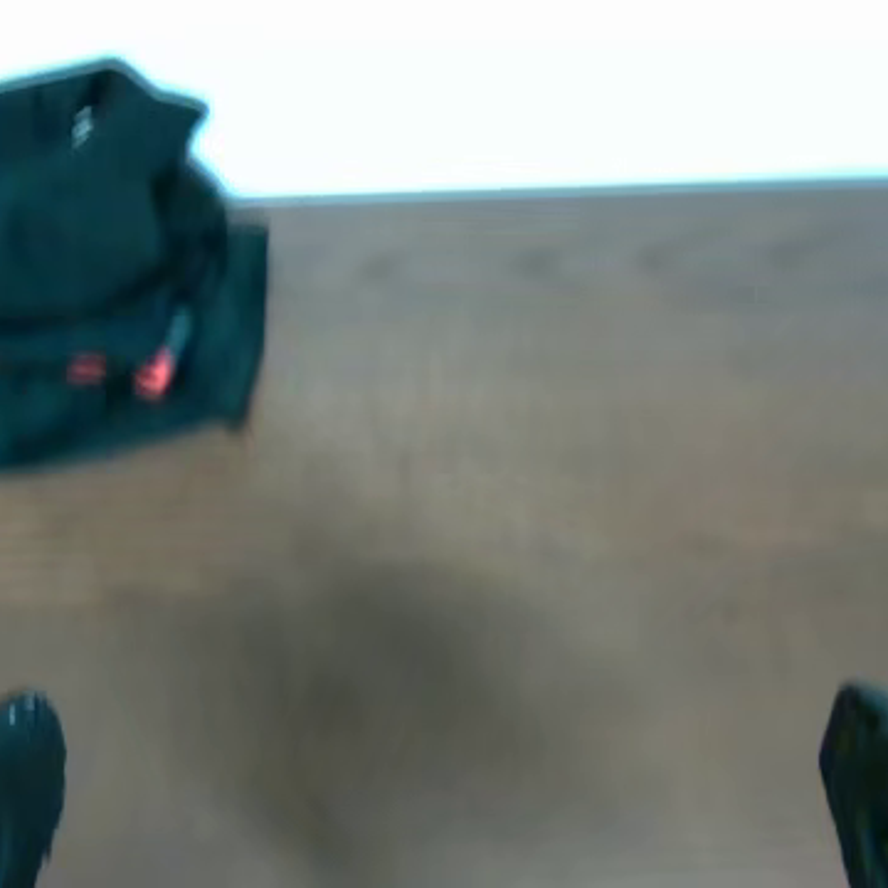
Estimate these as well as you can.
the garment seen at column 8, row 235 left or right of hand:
Left.
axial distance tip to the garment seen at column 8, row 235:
31 cm.
